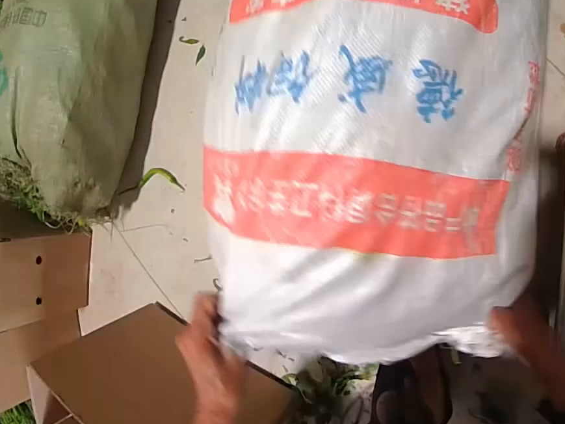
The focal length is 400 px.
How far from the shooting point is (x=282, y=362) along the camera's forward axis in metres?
0.700

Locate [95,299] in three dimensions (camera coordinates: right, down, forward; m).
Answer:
(-0.479, 0.216, 0.905)

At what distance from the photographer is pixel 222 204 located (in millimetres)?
430

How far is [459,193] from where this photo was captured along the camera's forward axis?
13.06 inches

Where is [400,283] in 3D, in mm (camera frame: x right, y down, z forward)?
(104, 66, 347)

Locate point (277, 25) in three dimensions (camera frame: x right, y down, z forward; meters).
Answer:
(-0.013, -0.173, 0.352)

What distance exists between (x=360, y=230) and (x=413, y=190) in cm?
5.6

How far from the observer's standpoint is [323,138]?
0.319m

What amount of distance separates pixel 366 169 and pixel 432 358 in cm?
37.8

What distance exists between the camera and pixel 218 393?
0.366 metres

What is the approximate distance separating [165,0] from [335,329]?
0.741m

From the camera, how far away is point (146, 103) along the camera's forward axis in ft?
2.514

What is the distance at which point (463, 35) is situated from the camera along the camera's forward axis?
0.976 ft

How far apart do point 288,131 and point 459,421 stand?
58.9cm

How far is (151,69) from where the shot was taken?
759 millimetres

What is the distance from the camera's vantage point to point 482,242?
354mm

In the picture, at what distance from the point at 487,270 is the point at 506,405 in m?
0.374
